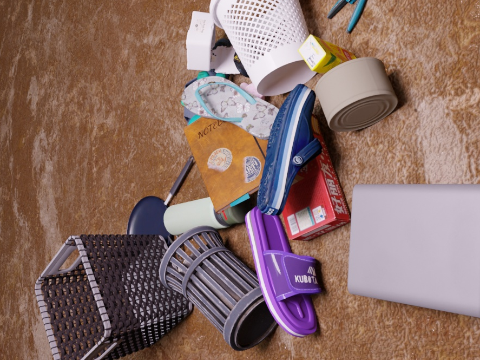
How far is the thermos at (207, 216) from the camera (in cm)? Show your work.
Opposite edges: (163, 220), (249, 206)
Real size across the view ~ 20.1 cm
Apparent size = sqrt((249 - 163)**2 + (220 - 206)**2) = 87 px
Focal length ~ 500 px
Distance = focal length * real size / apparent size = 500 * 20.1 / 87 = 115.5 cm
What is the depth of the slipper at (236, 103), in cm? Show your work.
Opposite edges: (181, 94), (277, 114)
Real size across the view ~ 20.5 cm
Apparent size = sqrt((277 - 181)**2 + (114 - 94)**2) = 98 px
Distance = focal length * real size / apparent size = 500 * 20.5 / 98 = 104.6 cm
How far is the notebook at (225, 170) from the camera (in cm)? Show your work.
Opposite edges: (195, 120), (230, 205)
Real size across the view ~ 19.0 cm
Apparent size = sqrt((230 - 195)**2 + (205 - 120)**2) = 92 px
Distance = focal length * real size / apparent size = 500 * 19.0 / 92 = 103.3 cm
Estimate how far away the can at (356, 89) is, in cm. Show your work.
Opposite edges: (321, 108), (389, 80)
Real size across the view ~ 12.9 cm
Apparent size = sqrt((389 - 321)**2 + (108 - 80)**2) = 74 px
Distance = focal length * real size / apparent size = 500 * 12.9 / 74 = 87.2 cm
